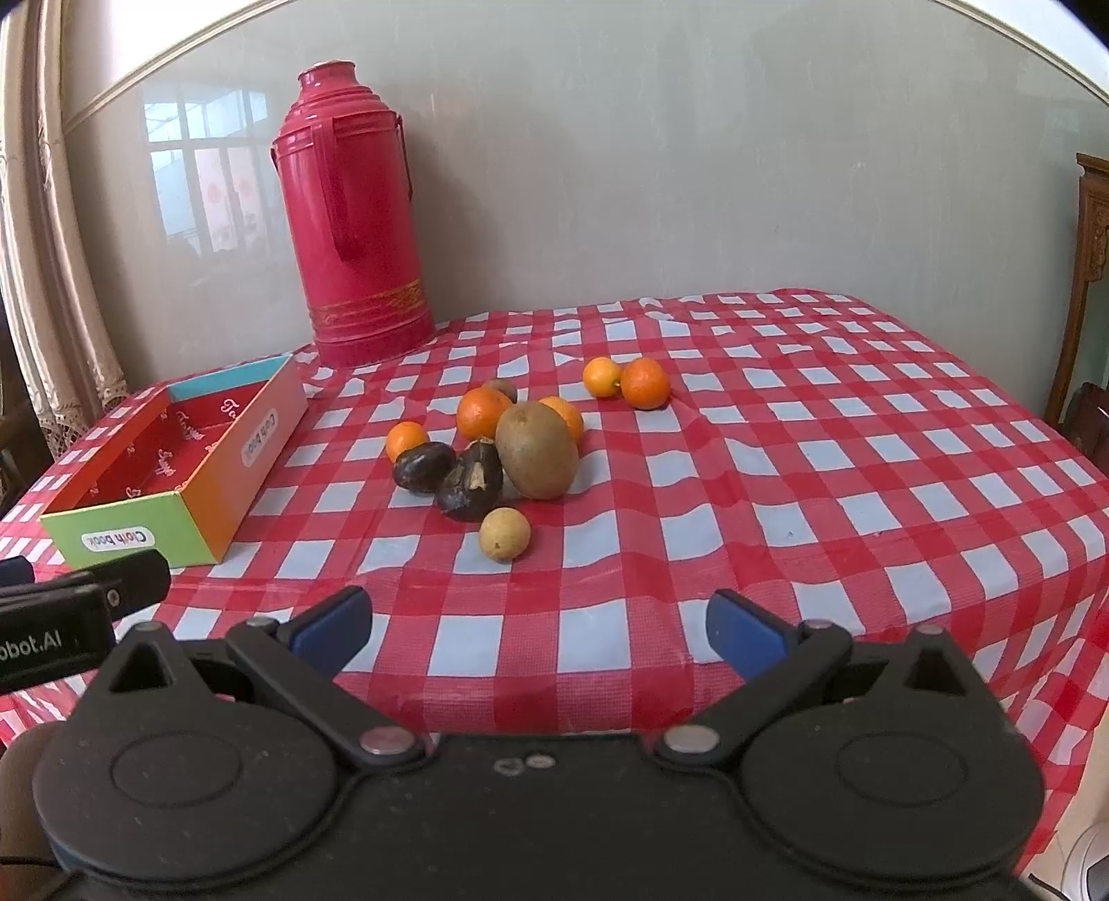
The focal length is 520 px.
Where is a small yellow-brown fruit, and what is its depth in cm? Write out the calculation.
Location: (504, 533)
Edges: (492, 560), (517, 510)
Apparent size = √((517 - 492)² + (560 - 510)²) = 56 px
Physical size ≈ 2.7 cm
Depth = focal length · physical size / apparent size = 520 · 2.7 / 56 = 25.1 cm
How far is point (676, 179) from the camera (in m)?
0.563
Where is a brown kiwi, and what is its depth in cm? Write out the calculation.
Location: (538, 450)
Edges: (523, 401), (556, 498)
Apparent size = √((556 - 523)² + (498 - 401)²) = 102 px
Physical size ≈ 5.6 cm
Depth = focal length · physical size / apparent size = 520 · 5.6 / 102 = 28.5 cm
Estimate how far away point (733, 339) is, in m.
0.478
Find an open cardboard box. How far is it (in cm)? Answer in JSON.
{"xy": [208, 484], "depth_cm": 27.6}
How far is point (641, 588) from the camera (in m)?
0.224
